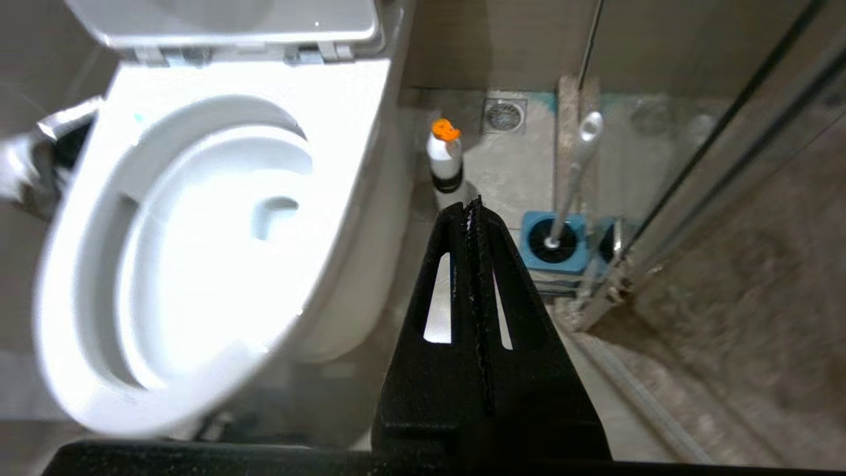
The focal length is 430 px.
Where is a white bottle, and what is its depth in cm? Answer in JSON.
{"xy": [445, 143], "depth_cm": 63.5}
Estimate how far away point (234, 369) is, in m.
0.404
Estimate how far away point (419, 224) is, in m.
0.851
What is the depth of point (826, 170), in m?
0.785
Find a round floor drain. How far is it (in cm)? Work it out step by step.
Position in the image: (503, 114)
Endpoints: (485, 117), (522, 117)
Apparent size = 522 − 485 = 37 px
True size ≈ 8.0 cm
Distance from the camera = focal length × true size / apparent size = 430 × 8.0 / 37 = 93.0 cm
